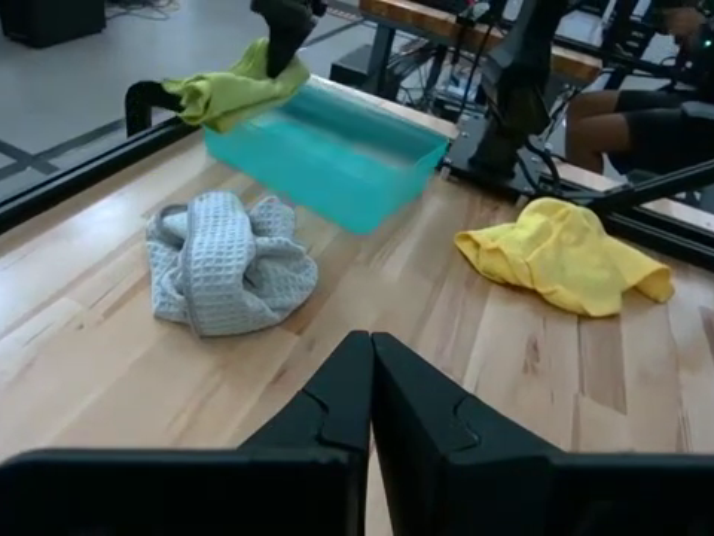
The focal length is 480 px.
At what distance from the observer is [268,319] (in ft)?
1.24

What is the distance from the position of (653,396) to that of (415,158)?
0.41m

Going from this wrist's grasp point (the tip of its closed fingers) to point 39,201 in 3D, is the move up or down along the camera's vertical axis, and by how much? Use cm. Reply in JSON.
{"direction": "up", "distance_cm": 8.3}

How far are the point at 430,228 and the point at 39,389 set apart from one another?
16.32 inches

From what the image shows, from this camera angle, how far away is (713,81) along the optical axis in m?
1.71

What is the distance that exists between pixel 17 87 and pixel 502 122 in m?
2.84

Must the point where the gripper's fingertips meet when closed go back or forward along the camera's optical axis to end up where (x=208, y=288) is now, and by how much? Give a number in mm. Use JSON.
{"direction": "forward", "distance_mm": 237}

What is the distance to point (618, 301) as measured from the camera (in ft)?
1.70

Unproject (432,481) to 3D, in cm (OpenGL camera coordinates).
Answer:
(1.0, -2.7, -6.2)

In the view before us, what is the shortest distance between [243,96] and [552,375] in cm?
42.1

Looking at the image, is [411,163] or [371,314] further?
[411,163]

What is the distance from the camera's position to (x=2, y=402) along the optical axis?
11.65 inches

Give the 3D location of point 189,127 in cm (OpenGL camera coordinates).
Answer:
(-21.9, 18.3, -61.7)

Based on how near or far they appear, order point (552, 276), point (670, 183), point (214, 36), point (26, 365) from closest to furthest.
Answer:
point (26, 365)
point (552, 276)
point (670, 183)
point (214, 36)

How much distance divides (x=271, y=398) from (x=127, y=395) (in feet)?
0.33

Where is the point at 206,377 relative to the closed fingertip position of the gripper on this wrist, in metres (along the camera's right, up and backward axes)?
(-0.116, -0.060, -0.237)

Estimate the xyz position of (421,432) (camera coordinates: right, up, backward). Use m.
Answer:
(0.009, -0.022, -0.066)

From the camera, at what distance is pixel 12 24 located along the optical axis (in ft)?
9.37

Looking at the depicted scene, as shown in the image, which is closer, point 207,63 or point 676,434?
point 676,434

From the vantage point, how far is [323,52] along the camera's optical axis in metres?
3.92

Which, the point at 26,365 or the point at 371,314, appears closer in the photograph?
the point at 26,365

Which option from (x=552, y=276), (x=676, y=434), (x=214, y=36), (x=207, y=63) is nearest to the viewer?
(x=676, y=434)

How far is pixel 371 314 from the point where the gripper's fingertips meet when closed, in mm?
326

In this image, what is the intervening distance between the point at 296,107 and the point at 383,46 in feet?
4.12

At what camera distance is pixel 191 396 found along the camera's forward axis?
0.33 metres

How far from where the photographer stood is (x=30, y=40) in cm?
287.7

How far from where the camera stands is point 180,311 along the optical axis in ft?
1.20
